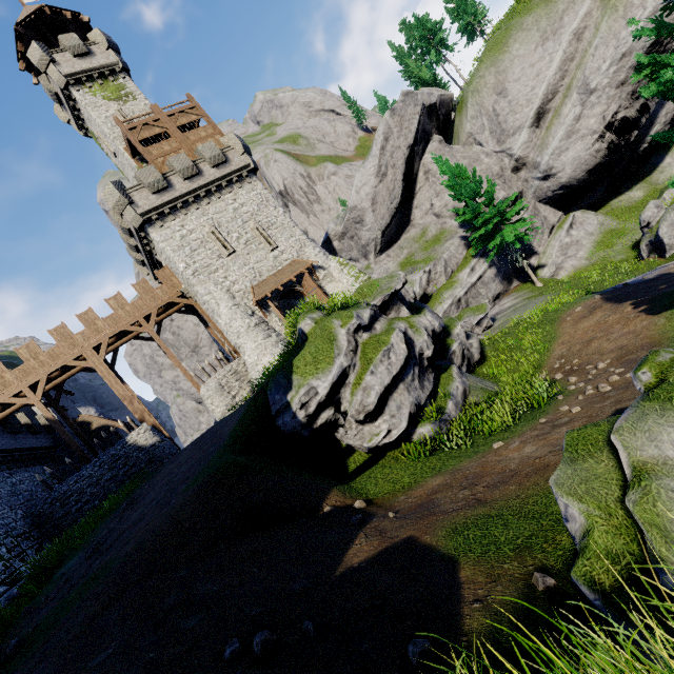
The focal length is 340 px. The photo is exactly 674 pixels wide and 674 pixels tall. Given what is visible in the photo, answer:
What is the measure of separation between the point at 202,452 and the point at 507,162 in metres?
34.5

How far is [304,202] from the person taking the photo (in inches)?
2146

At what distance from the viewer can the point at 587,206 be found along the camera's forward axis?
33125 millimetres

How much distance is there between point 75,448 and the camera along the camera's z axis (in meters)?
21.9

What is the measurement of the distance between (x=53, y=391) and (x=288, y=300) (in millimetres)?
27034

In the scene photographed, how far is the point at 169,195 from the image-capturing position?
24734 mm

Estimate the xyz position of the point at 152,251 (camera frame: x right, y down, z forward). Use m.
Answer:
(-14.74, -6.84, 26.88)

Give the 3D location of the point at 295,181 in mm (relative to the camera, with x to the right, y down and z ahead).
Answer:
(-6797, -25380, 55062)

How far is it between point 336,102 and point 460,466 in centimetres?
7744

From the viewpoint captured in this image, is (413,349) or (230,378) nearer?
(413,349)

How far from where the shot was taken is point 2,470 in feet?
66.7

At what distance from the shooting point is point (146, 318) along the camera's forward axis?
2662 cm

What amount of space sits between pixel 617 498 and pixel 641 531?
0.34 meters

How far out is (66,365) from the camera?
2408 centimetres

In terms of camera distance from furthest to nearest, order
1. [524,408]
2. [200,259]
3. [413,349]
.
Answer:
1. [200,259]
2. [413,349]
3. [524,408]

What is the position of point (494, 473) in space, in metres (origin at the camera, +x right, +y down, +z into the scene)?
(3.52, 3.05, 7.54)

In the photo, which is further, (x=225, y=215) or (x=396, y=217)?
(x=396, y=217)

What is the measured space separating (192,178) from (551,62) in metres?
31.2

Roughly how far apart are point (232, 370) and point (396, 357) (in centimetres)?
1789

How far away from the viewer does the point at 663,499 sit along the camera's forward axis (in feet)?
10.4

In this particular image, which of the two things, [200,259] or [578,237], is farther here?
[578,237]

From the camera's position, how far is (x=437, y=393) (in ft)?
42.9

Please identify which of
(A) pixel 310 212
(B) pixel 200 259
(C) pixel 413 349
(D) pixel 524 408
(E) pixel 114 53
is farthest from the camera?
(A) pixel 310 212
